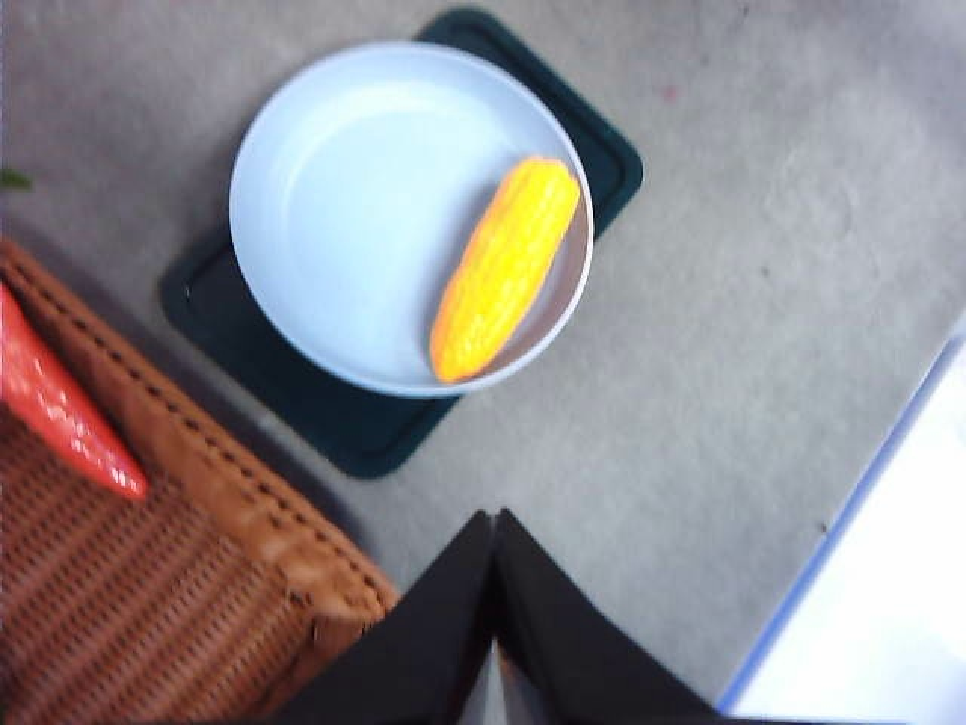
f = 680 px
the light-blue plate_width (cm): 20.4
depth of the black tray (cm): 38.7
